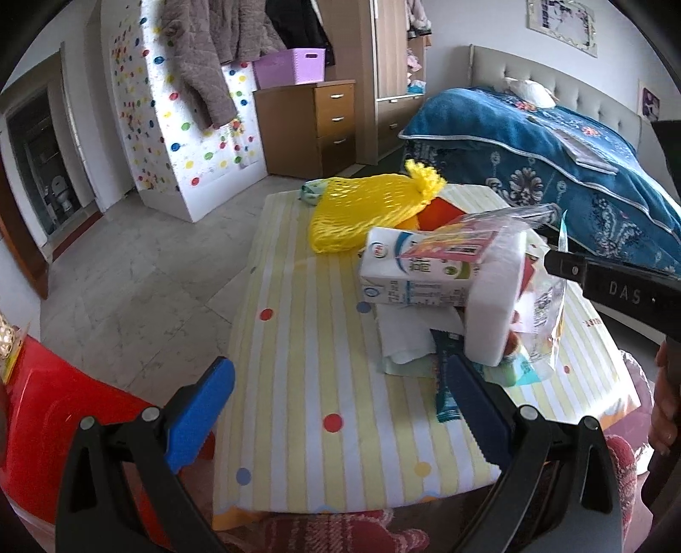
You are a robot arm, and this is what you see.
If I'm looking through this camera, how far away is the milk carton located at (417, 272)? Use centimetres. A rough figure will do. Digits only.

21

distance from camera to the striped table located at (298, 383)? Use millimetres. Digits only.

202

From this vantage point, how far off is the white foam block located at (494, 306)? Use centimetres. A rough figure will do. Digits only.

13

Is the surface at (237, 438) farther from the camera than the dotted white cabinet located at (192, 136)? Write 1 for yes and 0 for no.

0

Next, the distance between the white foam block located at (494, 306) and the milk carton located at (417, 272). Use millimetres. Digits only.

82

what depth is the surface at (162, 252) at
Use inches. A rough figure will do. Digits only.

43

